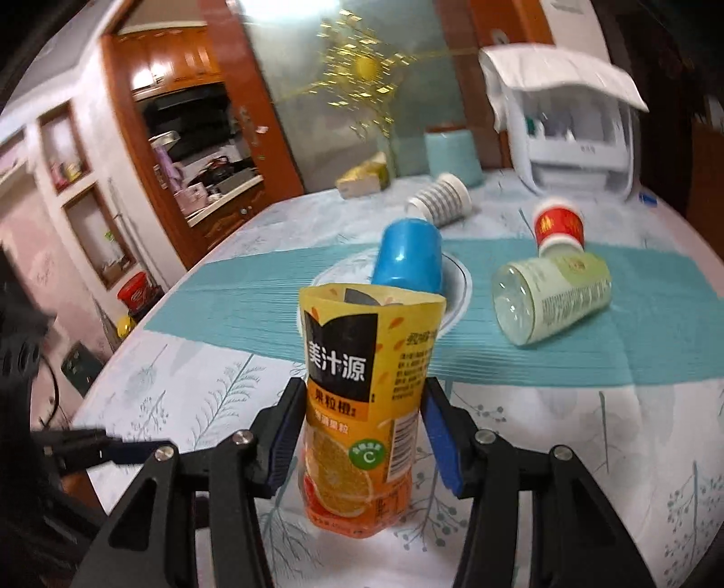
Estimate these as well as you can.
(1) Order the spot at pixel x=317, y=544 and the spot at pixel x=262, y=514 by distance to the camera: which is closest?
Solution: The spot at pixel x=317, y=544
(2) Give the depth of the spot at pixel x=356, y=491 relative to the camera.
Solution: Around 0.099 meters
(3) Does the spot at pixel x=346, y=481 appear deeper in the image than the spot at pixel x=455, y=201? Reply YES or NO.
Solution: NO
